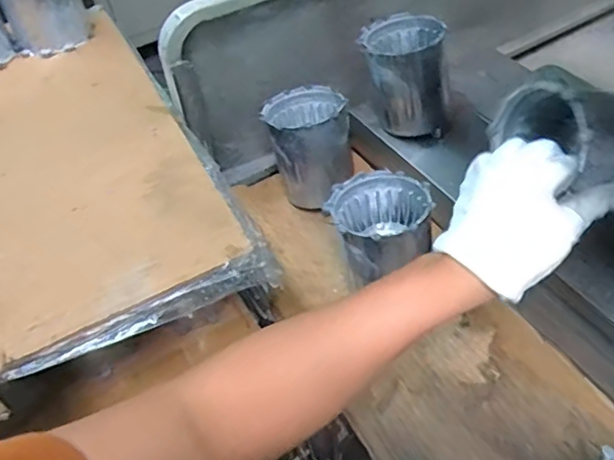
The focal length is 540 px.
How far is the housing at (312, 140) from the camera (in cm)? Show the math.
Edge pixels: (307, 85), (307, 211)
True size ≈ 14.9 cm
Apparent size = 211 − 85 = 126 px
Distance = focal length × true size / apparent size = 540 × 14.9 / 126 = 63.9 cm
